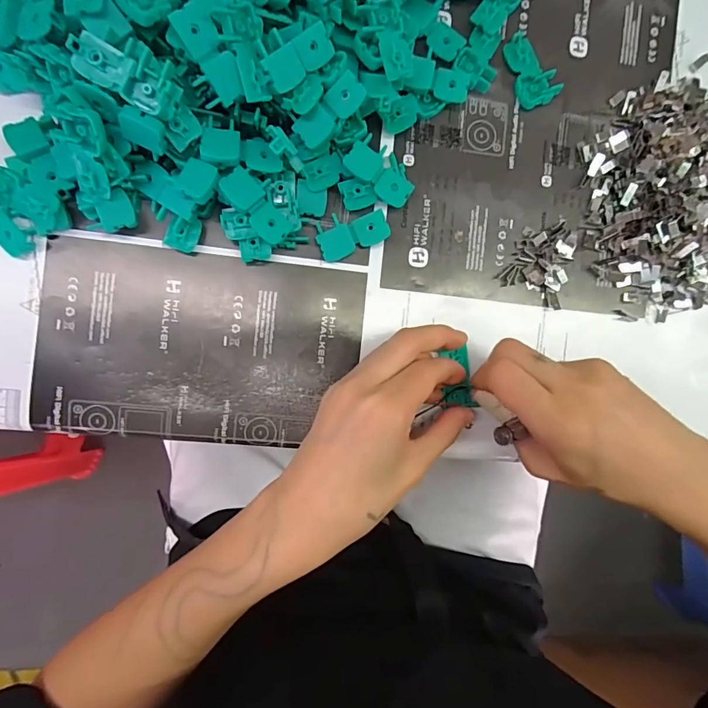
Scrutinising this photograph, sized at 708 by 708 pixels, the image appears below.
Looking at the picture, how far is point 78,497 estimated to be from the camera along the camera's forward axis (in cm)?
89.9

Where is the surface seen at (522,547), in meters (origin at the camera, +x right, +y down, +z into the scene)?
(0.152, 0.175, 0.393)

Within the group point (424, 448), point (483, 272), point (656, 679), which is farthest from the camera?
point (656, 679)

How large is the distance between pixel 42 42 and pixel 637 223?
1.131ft

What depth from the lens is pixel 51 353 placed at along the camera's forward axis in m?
0.24

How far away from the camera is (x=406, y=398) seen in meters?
0.21

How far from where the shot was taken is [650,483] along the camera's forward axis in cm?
22.6

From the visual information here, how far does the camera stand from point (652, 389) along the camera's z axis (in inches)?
11.86

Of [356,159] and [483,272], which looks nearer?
[356,159]

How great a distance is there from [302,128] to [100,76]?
0.317ft

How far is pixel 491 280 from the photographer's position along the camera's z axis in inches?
10.96

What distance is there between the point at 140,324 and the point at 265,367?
75 mm

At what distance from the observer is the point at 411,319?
0.27 meters

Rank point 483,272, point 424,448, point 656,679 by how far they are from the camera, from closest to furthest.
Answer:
point 424,448 < point 483,272 < point 656,679

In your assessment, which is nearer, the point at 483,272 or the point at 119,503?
the point at 483,272

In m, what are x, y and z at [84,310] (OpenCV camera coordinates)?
(-0.152, -0.024, 0.246)

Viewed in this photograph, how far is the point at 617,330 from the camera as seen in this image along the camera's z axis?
291 mm

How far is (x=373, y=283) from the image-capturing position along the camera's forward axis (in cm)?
26.9

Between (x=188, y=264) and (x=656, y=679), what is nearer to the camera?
(x=188, y=264)

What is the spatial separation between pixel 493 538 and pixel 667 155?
1.032 feet

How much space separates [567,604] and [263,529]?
1.12 meters

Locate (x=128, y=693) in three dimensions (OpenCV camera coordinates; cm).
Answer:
(-11.7, 17.5, 22.5)

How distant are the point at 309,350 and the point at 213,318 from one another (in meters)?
0.06
